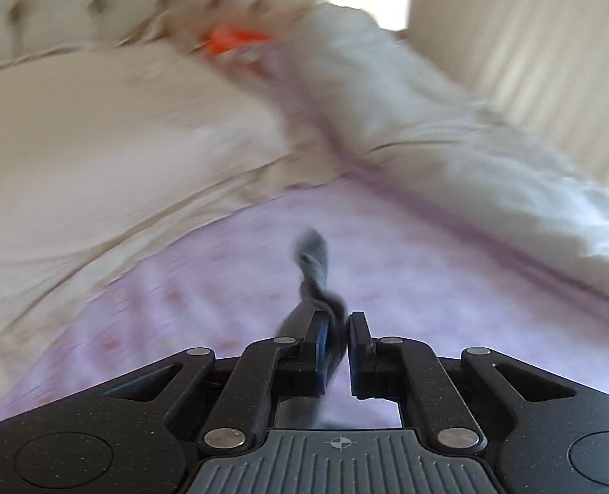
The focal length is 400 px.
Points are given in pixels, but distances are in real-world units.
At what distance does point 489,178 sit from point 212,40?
0.631m

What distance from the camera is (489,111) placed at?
3.351 ft

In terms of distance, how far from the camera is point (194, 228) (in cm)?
48.5

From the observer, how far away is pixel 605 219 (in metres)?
0.766

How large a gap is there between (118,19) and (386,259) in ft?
2.069

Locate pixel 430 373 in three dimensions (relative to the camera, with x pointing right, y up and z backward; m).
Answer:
(0.028, -0.029, -0.083)

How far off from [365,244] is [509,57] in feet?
6.147

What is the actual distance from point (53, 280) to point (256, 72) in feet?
1.723

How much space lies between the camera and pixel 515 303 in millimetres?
565

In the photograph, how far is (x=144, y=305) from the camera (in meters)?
0.385

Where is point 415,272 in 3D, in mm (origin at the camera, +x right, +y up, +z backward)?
(159, -37, -556)

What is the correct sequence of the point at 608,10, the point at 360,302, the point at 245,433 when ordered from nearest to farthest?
the point at 245,433, the point at 360,302, the point at 608,10

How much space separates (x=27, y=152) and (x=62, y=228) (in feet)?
0.339

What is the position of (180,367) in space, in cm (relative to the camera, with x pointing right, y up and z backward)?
(-3.1, -2.9, -9.1)

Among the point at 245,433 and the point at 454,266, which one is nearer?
the point at 245,433

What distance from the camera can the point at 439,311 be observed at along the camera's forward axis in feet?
1.655

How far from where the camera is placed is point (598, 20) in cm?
134.7

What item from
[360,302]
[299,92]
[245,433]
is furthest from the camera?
[299,92]

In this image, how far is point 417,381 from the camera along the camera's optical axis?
7.9cm

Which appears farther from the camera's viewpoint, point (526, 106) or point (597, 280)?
point (526, 106)

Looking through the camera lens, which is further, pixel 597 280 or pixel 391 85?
pixel 391 85

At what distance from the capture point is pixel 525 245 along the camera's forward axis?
0.598 metres

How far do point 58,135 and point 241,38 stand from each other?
0.511m
